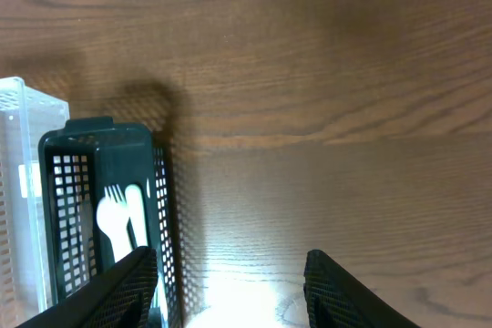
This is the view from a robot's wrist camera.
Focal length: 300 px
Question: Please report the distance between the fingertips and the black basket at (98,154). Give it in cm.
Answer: 35.0

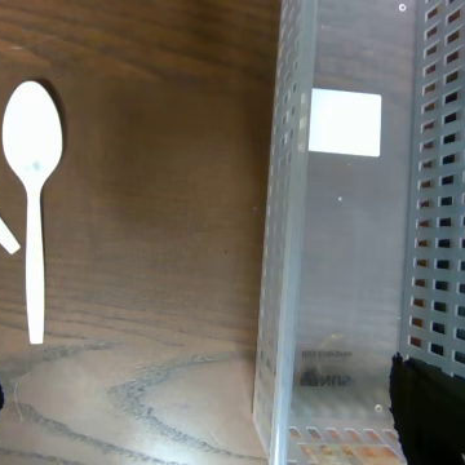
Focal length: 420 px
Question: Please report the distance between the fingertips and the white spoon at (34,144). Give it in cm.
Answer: 22.8

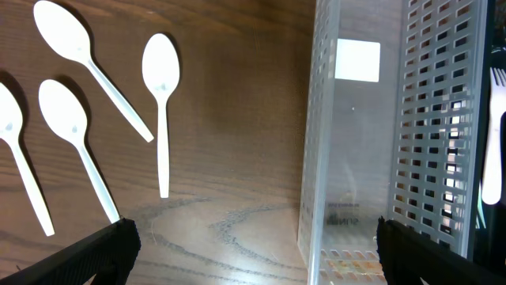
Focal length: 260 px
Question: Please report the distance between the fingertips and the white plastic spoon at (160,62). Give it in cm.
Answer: 23.3

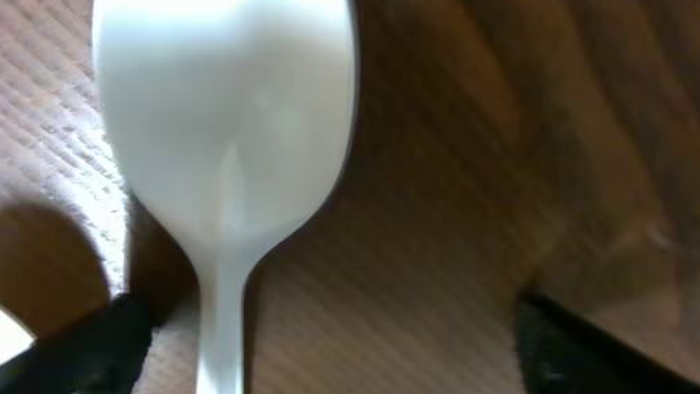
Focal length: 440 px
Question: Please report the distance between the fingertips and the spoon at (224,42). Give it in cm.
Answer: 6.0

